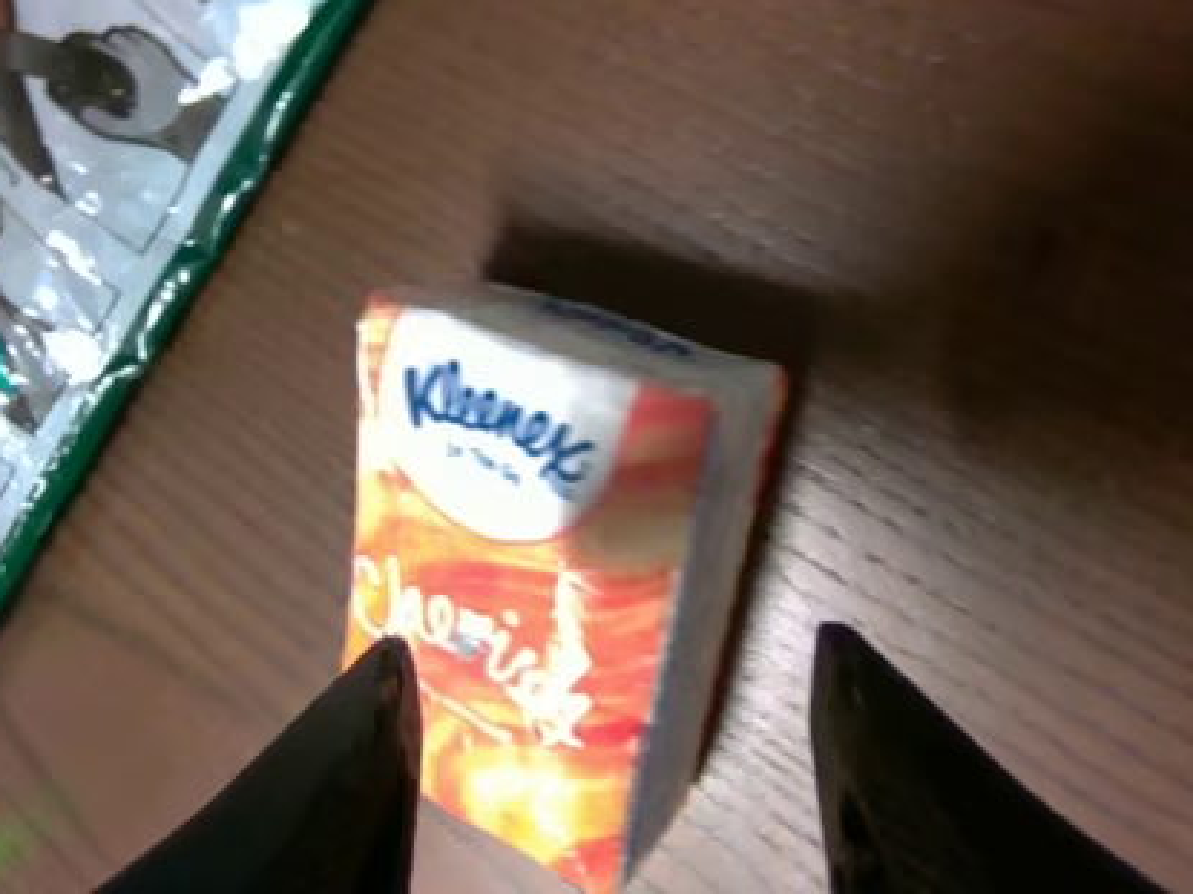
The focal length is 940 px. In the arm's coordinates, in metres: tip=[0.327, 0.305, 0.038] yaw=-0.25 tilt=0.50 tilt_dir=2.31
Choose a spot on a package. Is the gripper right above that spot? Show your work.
Package: pixel (567, 432)
Where the gripper would land: (661, 640)
Gap right in the picture ≈ -0.011 m
Gap up in the picture ≈ 0.026 m
Picture right, in the arm's axes = (cos(yaw), sin(yaw)) = (cos(-0.25), sin(-0.25)) = (0.969, -0.247)
Picture up, in the arm's axes = (-sin(yaw), cos(yaw)) = (0.247, 0.969)
Move = gap right × picture right + gap up × picture up = -0.011 × (0.969, -0.247) + 0.026 × (0.247, 0.969) = (-0.004, 0.028) m
New position = tip + move = (0.327, 0.305) + (-0.004, 0.028) = (0.323, 0.333) m
Distance to move = √((-0.004)² + 0.028²) = 0.028 m
Lined up (within 0.02 m)? 0.028 ≥ 0.02, so no
